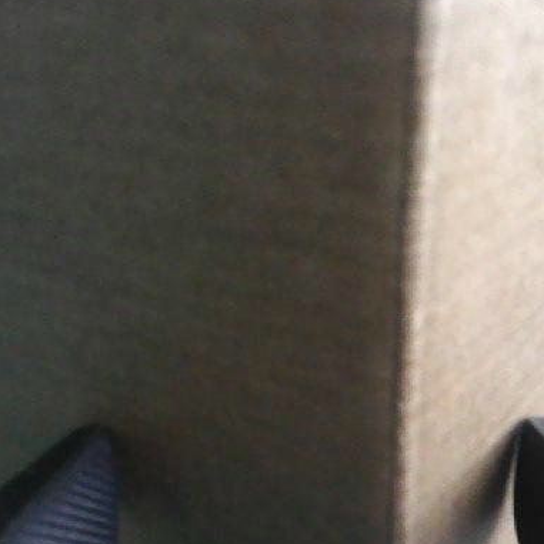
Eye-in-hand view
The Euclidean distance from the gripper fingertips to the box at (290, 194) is 5.9 centimeters.
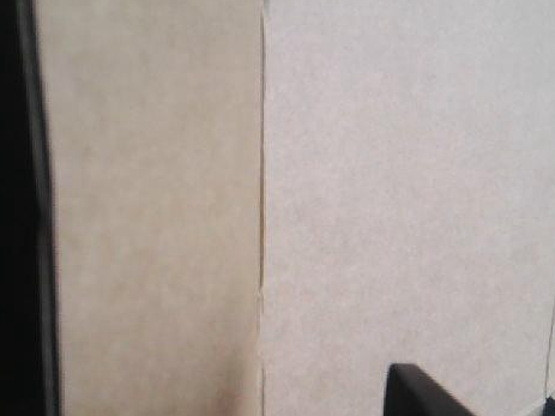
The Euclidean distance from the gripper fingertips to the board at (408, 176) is 11.4 centimeters.
